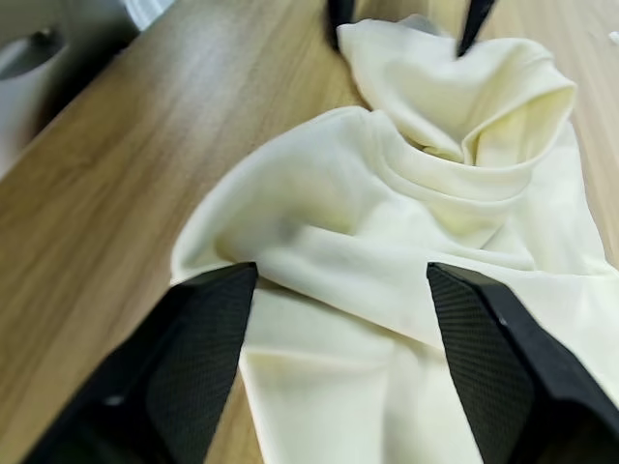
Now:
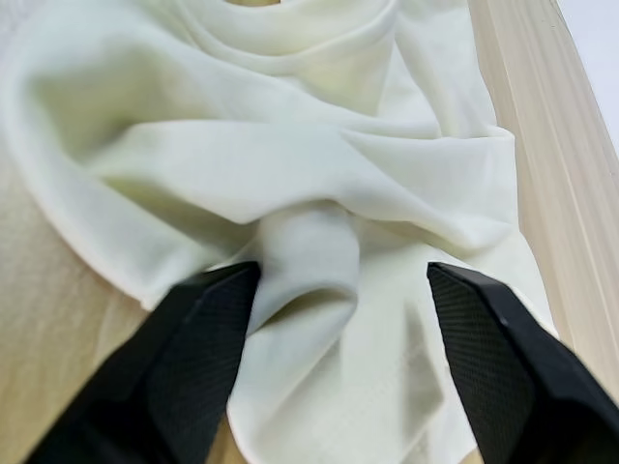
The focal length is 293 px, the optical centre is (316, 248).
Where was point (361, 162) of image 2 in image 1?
hidden
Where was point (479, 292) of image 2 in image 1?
on the gripper
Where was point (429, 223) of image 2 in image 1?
hidden
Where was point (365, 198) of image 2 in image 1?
hidden
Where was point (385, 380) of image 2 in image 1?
out of view
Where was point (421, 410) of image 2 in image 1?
out of view
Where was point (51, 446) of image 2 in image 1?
on the gripper
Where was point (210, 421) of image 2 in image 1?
on the gripper
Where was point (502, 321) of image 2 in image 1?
on the gripper
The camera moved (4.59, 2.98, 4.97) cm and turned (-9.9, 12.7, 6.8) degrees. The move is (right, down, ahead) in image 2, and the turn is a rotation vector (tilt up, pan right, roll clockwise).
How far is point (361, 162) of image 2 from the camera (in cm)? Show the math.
In image 1: hidden, so can't triangulate
Estimated depth: about 10.2 cm
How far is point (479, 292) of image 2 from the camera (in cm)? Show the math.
In image 1: it moves with the camera, so can't triangulate
Estimated depth: about 6.9 cm
